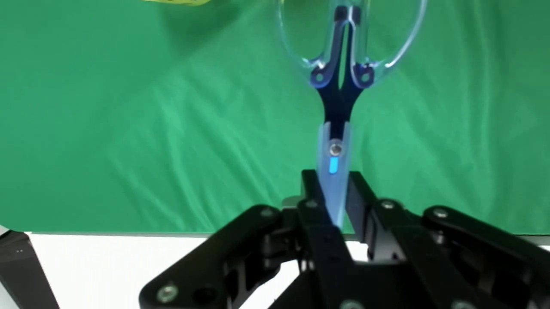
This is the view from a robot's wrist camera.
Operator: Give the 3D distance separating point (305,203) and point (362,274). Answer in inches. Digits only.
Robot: 1.8
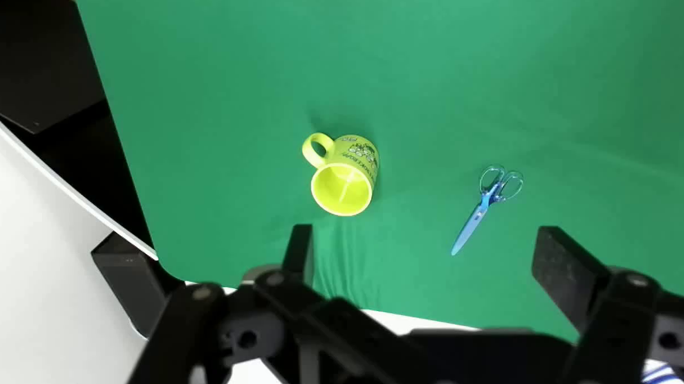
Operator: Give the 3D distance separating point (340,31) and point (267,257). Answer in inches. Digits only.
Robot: 17.8
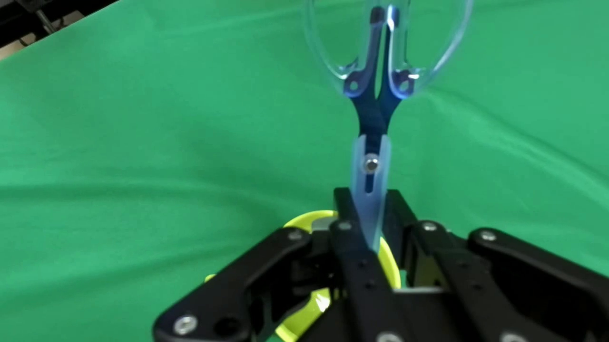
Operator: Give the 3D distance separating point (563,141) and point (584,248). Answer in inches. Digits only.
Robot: 4.7
